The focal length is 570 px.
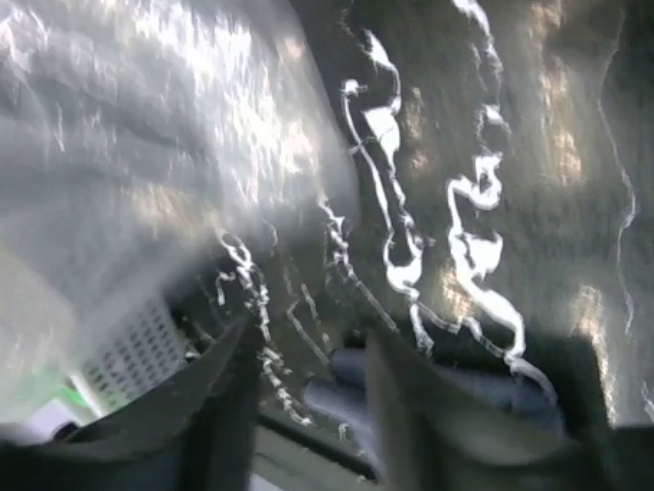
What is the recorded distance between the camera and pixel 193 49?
0.24 metres

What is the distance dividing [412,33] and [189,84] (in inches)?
4.66

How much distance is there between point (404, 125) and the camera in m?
0.21

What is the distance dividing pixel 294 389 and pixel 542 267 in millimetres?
260

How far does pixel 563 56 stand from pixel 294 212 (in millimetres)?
156

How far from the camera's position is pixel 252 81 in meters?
0.25

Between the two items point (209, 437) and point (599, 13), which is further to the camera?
point (599, 13)

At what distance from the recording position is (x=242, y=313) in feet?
1.31

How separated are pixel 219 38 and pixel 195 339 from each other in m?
0.31

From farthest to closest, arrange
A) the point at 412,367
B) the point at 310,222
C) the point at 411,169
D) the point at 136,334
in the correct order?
1. the point at 136,334
2. the point at 310,222
3. the point at 411,169
4. the point at 412,367

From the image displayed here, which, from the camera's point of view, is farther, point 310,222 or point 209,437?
point 310,222

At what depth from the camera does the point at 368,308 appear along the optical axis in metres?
0.30

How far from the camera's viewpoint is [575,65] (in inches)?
6.25

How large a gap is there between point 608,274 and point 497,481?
16.8 centimetres

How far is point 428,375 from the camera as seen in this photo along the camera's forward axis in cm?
10.2

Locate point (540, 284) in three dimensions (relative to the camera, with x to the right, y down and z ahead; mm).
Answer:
(81, 15, 213)

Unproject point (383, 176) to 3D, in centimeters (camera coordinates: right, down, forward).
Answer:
(2.3, -2.8, 23.2)

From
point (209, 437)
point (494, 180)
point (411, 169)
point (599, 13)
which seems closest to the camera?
point (209, 437)

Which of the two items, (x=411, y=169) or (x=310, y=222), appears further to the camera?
(x=310, y=222)

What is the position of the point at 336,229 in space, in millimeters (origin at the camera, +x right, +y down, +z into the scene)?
(4, -8, 273)

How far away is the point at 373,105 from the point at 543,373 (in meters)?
0.13

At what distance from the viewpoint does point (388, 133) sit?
216 millimetres

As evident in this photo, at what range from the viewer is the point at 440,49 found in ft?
0.60
